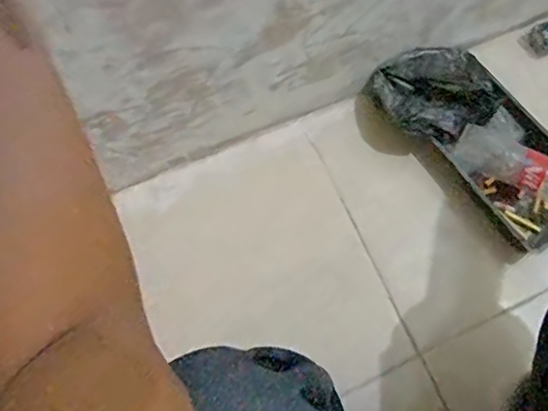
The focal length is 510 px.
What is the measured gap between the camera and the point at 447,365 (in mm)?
719

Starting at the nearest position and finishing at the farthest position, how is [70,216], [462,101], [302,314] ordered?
[70,216]
[462,101]
[302,314]

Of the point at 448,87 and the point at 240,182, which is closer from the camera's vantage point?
the point at 448,87

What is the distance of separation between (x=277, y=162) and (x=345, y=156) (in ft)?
0.369

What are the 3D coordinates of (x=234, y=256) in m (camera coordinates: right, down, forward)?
(-0.062, 0.081, 0.872)

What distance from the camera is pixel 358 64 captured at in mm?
761

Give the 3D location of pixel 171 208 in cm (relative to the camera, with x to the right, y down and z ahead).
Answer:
(-16.1, 0.3, 84.6)

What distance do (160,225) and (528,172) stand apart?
566 mm

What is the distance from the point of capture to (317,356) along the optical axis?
31.35 inches

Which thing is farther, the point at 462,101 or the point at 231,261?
the point at 231,261

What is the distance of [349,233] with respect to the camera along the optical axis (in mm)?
801

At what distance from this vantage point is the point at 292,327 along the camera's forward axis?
83.4cm

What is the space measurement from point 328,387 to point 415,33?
0.565 m

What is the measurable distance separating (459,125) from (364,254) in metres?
0.242

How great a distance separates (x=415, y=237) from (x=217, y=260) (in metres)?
0.324

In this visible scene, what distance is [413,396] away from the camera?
70.7cm

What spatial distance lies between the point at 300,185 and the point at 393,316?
0.814 feet

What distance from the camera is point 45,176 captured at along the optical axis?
1.056 feet

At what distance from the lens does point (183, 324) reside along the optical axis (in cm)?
84.6

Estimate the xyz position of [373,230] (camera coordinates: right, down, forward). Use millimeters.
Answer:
(155, 39, 791)

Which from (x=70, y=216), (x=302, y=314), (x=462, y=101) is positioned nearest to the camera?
(x=70, y=216)

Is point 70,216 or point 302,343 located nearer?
point 70,216

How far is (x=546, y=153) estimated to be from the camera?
730mm
